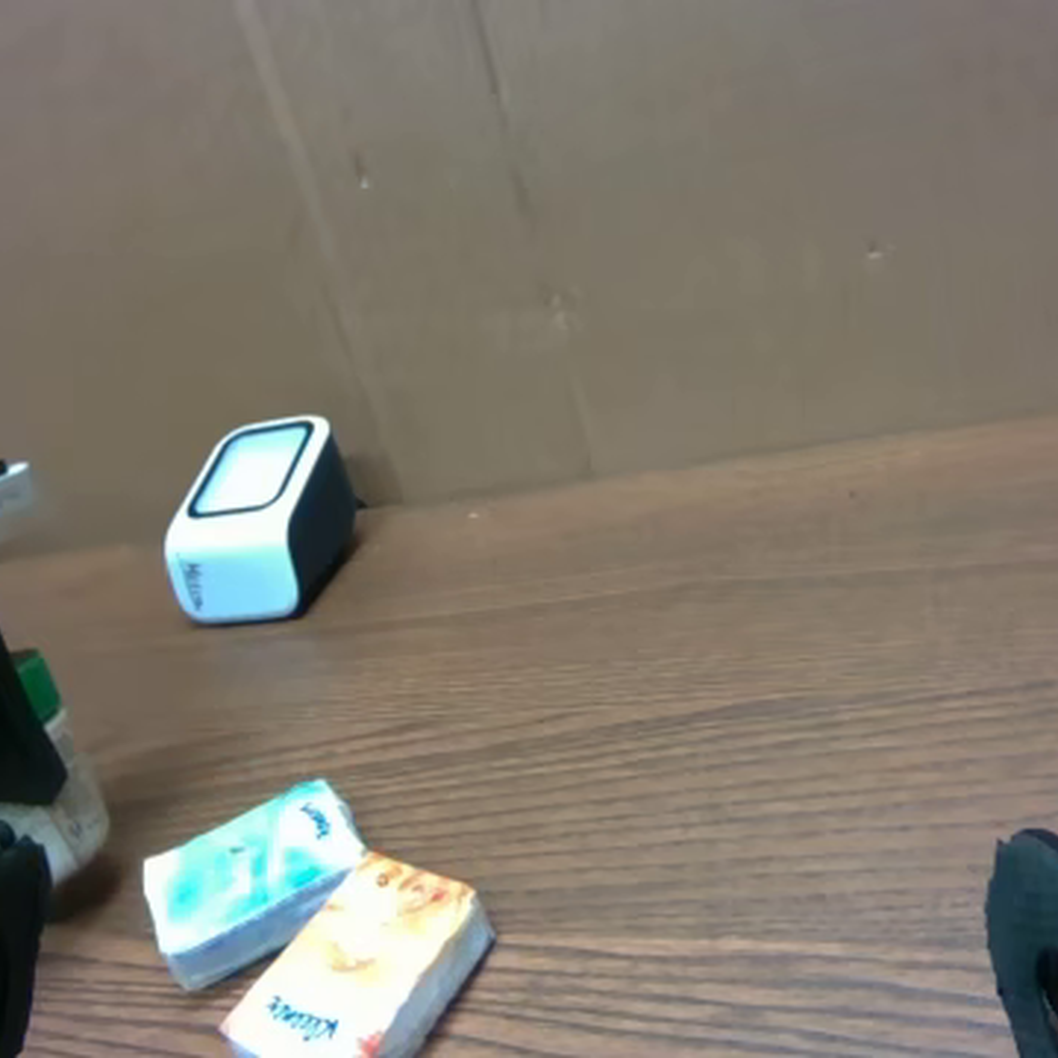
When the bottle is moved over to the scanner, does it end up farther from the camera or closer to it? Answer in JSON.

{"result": "farther"}

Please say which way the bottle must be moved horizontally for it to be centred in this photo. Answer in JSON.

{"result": "right"}

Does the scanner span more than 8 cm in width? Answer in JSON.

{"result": true}

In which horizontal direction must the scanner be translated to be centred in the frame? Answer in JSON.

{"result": "right"}

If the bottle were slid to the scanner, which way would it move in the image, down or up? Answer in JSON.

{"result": "up"}

